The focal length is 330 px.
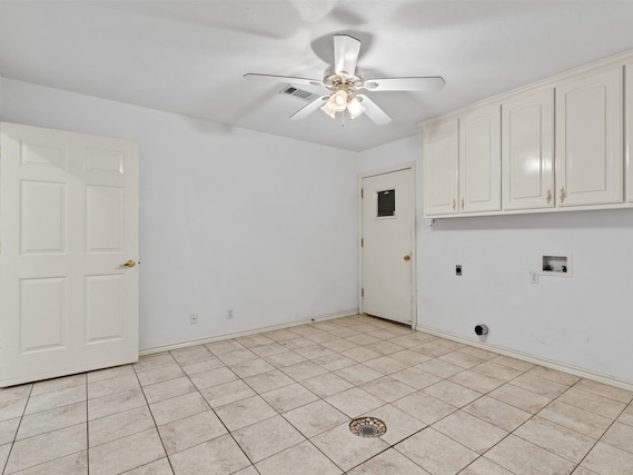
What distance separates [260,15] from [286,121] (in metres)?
1.78

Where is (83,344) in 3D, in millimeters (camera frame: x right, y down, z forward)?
(-2004, 921, 2919)

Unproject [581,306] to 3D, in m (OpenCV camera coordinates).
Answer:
(2.25, 0.58, 2.75)

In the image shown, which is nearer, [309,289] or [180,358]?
[180,358]

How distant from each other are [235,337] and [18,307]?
1.96 meters

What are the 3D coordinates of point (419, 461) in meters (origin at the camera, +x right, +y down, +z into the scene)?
(0.55, 1.19, 1.76)

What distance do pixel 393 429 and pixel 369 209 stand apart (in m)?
3.26

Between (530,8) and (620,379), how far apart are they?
9.09 feet

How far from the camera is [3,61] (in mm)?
2539

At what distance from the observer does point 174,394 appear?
2534mm

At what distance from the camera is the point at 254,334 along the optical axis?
13.3 ft

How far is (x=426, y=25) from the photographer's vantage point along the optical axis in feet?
6.64

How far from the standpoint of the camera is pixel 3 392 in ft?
8.48

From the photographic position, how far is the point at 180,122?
358 cm

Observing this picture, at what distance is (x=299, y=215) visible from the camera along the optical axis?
446cm

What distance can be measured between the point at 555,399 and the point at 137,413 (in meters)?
2.95

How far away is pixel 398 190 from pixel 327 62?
2306 millimetres

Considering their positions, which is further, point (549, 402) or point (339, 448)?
point (549, 402)

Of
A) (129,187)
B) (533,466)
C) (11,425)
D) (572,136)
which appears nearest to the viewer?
(533,466)

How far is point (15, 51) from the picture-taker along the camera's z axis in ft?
7.90

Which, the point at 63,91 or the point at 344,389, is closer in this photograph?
the point at 344,389

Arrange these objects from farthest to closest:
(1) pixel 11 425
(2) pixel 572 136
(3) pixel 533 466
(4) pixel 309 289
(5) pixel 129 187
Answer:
1. (4) pixel 309 289
2. (5) pixel 129 187
3. (2) pixel 572 136
4. (1) pixel 11 425
5. (3) pixel 533 466

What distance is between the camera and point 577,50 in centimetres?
230
